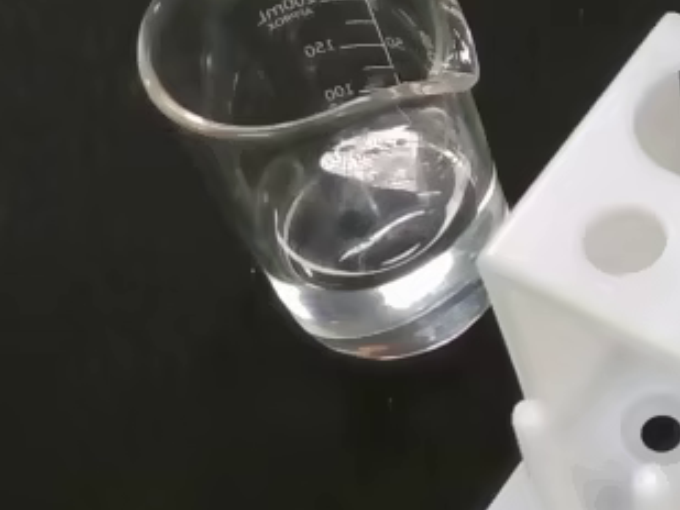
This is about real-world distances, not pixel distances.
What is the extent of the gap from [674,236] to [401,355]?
0.384 ft

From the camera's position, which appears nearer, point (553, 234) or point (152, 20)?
point (553, 234)

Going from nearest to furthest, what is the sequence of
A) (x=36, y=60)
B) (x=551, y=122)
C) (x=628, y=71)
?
(x=628, y=71) → (x=551, y=122) → (x=36, y=60)

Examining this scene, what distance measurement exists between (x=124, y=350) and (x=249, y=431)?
1.85 inches

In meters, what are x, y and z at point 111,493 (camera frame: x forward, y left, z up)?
(0.351, 0.057, -0.060)

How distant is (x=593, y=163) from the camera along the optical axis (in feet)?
0.84

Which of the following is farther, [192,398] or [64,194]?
[64,194]

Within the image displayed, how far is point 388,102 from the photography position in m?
0.27

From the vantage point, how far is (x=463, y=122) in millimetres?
303

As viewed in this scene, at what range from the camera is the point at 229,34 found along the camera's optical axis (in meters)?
0.32

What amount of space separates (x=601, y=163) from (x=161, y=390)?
15.4 cm

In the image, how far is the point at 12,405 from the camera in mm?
374

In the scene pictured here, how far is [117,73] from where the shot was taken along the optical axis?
0.44 metres

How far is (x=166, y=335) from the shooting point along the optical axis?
1.226ft

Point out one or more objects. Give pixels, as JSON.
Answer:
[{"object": "clear glass beaker", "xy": [337, 159]}]

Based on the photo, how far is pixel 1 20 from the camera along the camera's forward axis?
1.526 ft

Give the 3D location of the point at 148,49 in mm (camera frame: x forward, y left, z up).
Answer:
(294, 41, 44)

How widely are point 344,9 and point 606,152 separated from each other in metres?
0.10
